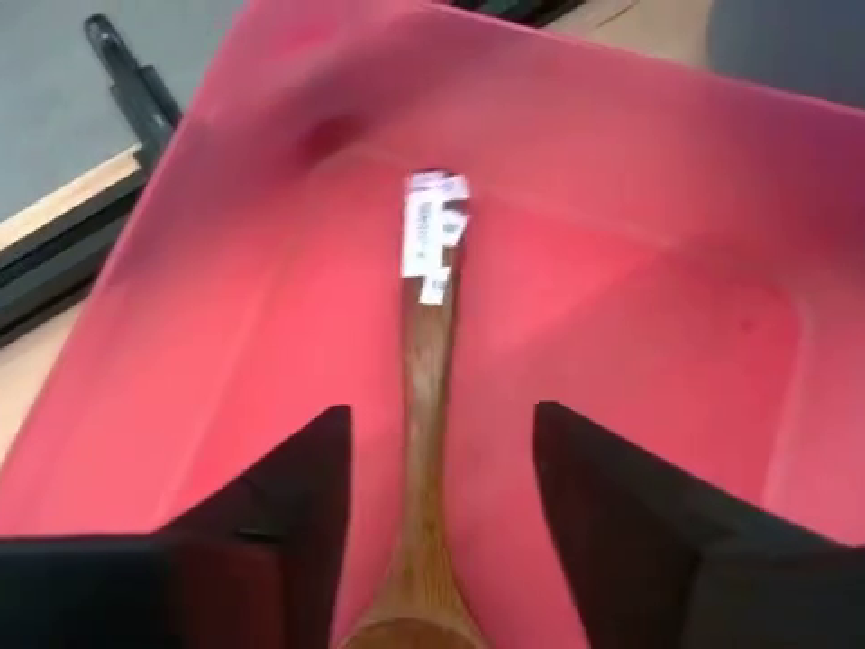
Prompt: vertical offset of the small white tag @ (433, 294) from the tool axis in the gripper's frame, in millimeters?
Response: up: 2

Prompt: what's the side-to-side gap from the fingers to the wooden spoon
Report lengths in millimeters.
Response: left: 5

Prompt: Should the arm shift up or down, in the image from its camera, to be aimed at the wooden spoon?
Response: down

Prompt: how far ahead of the gripper tips is the small white tag @ (433, 294) along its axis
Report lengths in millimeters.
Response: 84

Prompt: I need the approach-axis distance from the fingertips to the wooden spoon. Report lengths in millimeters.
Response: 30

